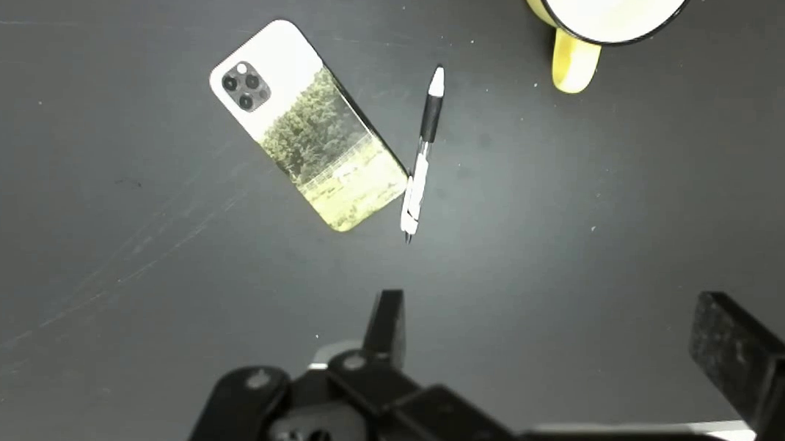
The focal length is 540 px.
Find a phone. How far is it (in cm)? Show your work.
Position in the image: (317, 127)
Endpoints: (243, 44), (376, 211)
Span in pixels = √((376 - 243)² + (211 - 44)²) = 213 px
Physical span ≈ 15.0 cm
Distance from the camera = focal length × physical span / span in pixels = 540 × 15.0 / 213 = 38.0 cm
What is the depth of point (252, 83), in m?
0.379
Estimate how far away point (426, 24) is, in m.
0.378
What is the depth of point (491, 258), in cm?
45.8
